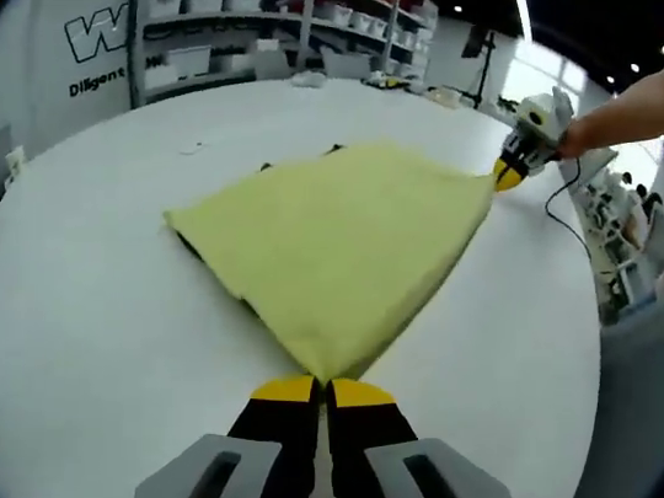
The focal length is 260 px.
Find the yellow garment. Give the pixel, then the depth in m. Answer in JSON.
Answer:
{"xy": [338, 236], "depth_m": 0.203}

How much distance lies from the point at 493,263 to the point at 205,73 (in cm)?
244.1

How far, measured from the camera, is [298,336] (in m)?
0.136

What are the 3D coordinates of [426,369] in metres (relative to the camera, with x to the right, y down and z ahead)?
(0.058, 0.073, 0.140)

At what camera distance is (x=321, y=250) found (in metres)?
0.188

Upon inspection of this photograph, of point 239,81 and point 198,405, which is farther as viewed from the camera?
point 239,81

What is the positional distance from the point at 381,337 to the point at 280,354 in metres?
0.060

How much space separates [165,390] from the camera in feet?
0.351

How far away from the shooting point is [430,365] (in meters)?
0.143

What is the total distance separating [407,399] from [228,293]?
13.0cm

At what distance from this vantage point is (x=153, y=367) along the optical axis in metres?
0.114

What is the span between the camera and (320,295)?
0.158 meters

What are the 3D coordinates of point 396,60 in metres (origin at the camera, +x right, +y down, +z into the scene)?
(1.043, -3.004, 3.277)

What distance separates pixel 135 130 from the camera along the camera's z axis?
40.4cm

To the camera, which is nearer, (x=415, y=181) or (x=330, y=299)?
(x=330, y=299)

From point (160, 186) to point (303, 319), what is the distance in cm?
23.7

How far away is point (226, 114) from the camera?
0.470 metres

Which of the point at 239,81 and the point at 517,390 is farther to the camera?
the point at 239,81
